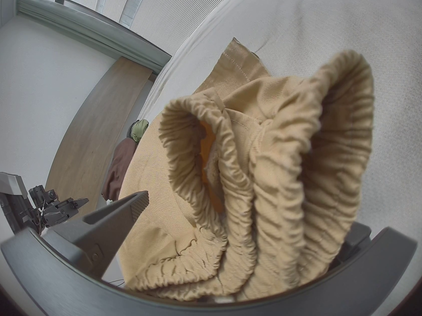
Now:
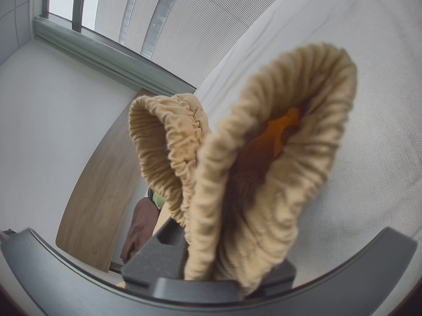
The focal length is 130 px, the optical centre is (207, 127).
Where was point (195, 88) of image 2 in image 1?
[170, 56]
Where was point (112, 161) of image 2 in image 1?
[93, 121]
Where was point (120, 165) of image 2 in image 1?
[101, 124]
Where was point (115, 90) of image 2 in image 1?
[95, 58]
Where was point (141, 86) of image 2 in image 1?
[120, 54]
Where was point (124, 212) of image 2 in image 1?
[105, 167]
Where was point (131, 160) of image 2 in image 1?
[111, 120]
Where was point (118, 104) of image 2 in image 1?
[98, 71]
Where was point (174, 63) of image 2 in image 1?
[153, 32]
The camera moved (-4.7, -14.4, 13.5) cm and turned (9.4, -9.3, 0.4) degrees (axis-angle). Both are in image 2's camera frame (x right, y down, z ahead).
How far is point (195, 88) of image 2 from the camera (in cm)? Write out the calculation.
Same point in image 1: (170, 56)
Lens distortion: too large to triangulate
Depth by eye: about 121.1 cm
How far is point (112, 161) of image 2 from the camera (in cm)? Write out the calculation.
Same point in image 1: (93, 121)
Lens distortion: too large to triangulate
Depth by eye: about 78.2 cm
